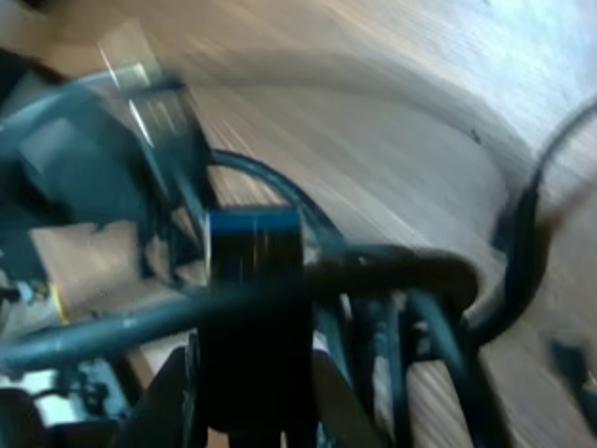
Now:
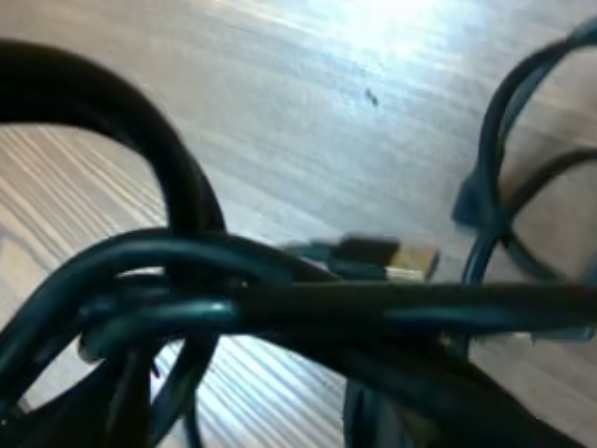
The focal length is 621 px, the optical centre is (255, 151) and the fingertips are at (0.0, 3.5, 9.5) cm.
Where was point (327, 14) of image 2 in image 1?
[455, 59]
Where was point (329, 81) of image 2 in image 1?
[444, 115]
